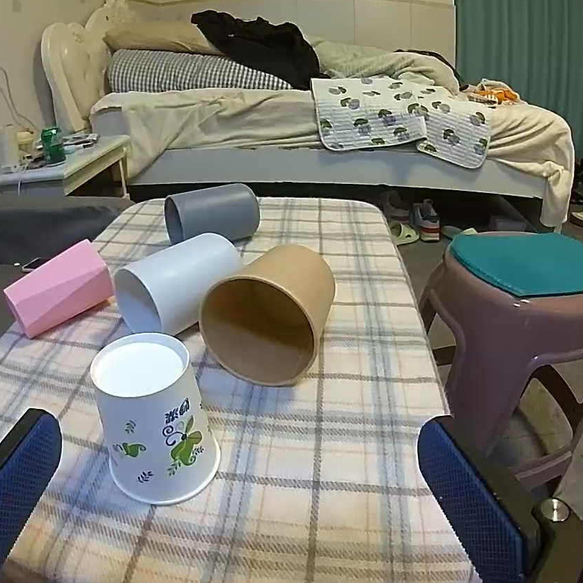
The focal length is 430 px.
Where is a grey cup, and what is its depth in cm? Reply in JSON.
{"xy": [212, 213], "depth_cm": 48.5}
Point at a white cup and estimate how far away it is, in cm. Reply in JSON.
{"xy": [173, 283], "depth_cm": 33.5}
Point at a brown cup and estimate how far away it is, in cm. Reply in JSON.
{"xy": [268, 314], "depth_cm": 37.0}
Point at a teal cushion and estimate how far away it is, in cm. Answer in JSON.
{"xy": [528, 283], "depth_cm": 49.0}
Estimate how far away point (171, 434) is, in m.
0.210
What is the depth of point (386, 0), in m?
2.300
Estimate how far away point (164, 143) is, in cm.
154.6
